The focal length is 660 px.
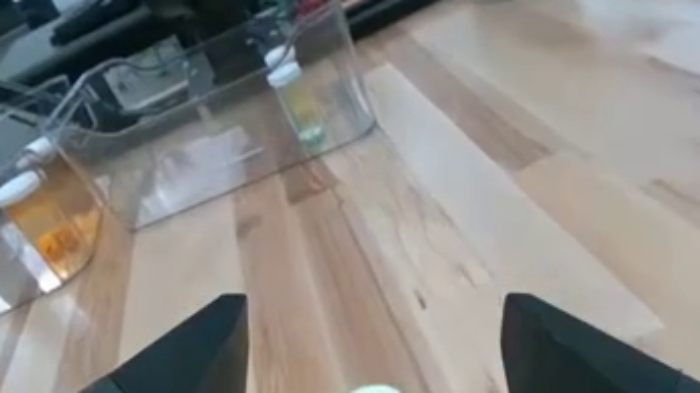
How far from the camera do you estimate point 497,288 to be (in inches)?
13.44

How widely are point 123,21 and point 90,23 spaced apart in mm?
66

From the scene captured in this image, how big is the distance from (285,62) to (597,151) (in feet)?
0.760

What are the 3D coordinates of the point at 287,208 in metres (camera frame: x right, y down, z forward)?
(-0.047, 0.009, 0.493)

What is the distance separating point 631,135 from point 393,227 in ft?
0.499

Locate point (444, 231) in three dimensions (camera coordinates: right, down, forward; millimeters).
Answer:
(55, 21, 397)

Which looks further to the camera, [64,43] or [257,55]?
[64,43]

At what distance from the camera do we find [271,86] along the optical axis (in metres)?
0.507

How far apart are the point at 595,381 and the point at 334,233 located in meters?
0.365

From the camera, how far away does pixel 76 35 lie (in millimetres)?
1112

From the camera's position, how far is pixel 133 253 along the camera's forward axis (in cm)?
52.9

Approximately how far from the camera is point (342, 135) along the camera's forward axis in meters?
0.538

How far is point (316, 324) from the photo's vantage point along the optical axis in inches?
14.55

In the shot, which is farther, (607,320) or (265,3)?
(265,3)

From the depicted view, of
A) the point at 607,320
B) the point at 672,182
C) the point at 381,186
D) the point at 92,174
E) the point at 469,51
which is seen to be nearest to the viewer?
the point at 607,320

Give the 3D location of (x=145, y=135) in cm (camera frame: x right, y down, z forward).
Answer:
(-16.2, -4.8, 51.4)

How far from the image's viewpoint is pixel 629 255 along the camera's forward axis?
1.072 ft

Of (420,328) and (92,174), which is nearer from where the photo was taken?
(420,328)

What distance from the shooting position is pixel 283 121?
526 millimetres

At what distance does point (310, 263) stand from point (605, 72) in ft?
0.823

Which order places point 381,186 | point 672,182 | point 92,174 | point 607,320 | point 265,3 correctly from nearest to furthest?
point 607,320 → point 672,182 → point 381,186 → point 92,174 → point 265,3

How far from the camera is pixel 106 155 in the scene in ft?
1.704

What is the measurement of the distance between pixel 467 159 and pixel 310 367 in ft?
0.619
